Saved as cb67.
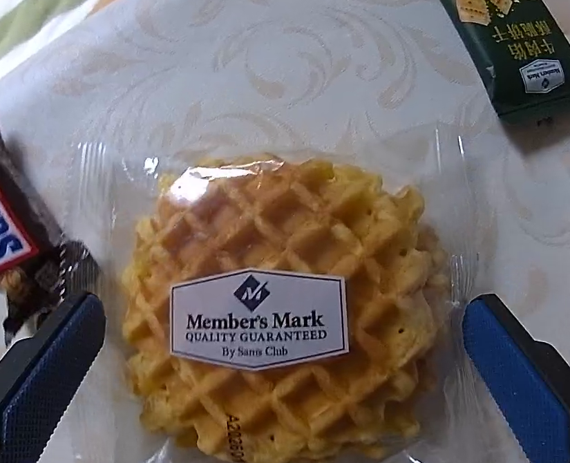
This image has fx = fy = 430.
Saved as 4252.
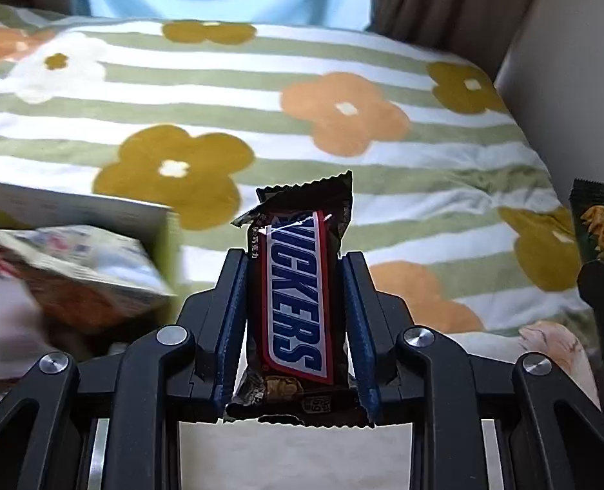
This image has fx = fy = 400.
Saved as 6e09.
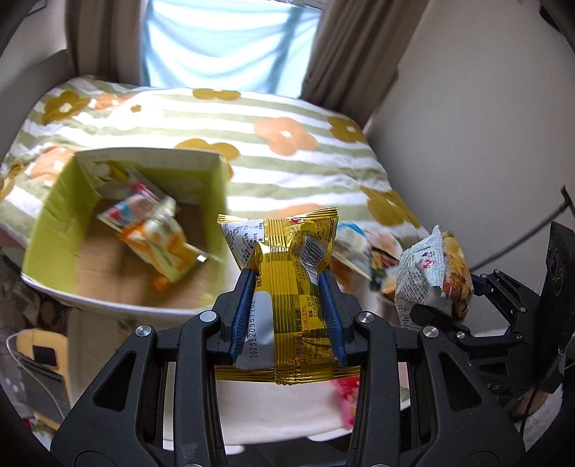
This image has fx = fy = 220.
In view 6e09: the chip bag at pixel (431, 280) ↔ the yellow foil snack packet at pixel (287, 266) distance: 0.106 meters
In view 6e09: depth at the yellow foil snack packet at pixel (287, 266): 0.103 meters
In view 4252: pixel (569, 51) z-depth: 0.812 meters
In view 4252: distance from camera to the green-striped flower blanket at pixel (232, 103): 0.792 meters
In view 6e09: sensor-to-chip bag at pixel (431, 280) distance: 0.128 meters
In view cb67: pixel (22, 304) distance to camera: 0.109 meters
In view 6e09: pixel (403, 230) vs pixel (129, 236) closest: Pixel (129, 236)
